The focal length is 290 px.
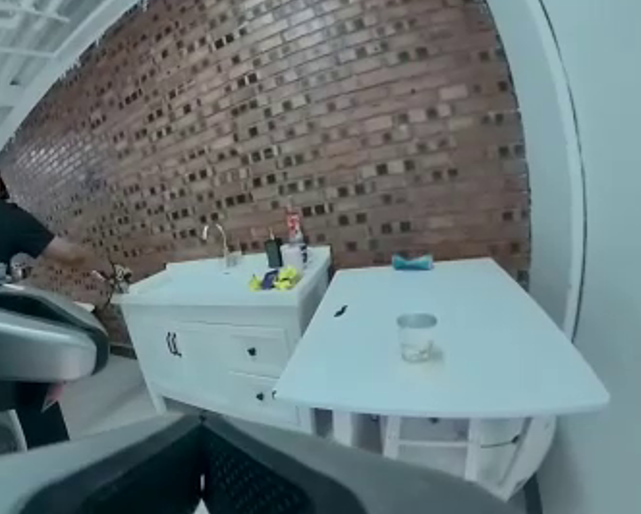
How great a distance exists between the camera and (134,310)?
1.18m

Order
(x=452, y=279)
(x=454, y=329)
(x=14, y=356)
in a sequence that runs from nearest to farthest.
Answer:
(x=14, y=356) → (x=454, y=329) → (x=452, y=279)

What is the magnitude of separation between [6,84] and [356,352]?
3.58 metres

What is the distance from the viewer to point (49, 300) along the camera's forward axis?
0.12 metres

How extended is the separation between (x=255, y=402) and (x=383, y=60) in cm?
149.0

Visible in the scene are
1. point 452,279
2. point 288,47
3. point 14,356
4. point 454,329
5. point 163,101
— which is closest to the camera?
point 14,356

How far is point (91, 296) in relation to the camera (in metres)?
1.92

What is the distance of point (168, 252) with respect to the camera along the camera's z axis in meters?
1.60

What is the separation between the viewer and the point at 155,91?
1333mm

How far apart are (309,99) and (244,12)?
55.3 cm

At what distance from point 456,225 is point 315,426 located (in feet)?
3.22

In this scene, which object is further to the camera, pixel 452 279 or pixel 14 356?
pixel 452 279

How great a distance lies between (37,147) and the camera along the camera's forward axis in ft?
5.42

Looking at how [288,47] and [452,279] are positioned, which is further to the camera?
[288,47]

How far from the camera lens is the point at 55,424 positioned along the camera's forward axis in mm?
608

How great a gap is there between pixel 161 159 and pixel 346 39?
1.12 meters

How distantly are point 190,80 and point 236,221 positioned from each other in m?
0.79

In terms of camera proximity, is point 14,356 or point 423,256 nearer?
point 14,356

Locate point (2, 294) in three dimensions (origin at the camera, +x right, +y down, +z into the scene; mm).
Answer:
(-188, 23, 106)

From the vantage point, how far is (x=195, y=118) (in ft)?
4.38

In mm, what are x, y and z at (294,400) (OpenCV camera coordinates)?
(-35, 266, 517)

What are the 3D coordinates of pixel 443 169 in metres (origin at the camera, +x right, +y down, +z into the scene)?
(0.494, -0.338, 1.188)

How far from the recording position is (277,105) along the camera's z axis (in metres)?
1.25
